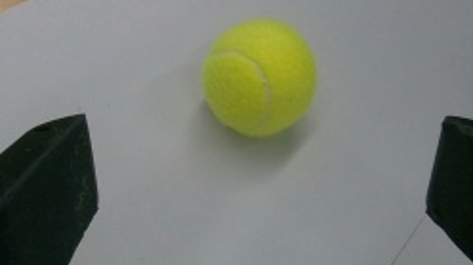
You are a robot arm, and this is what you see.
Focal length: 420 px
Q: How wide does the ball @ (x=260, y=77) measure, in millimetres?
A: Best guess: 63mm.
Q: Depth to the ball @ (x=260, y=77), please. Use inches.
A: 8.5in.
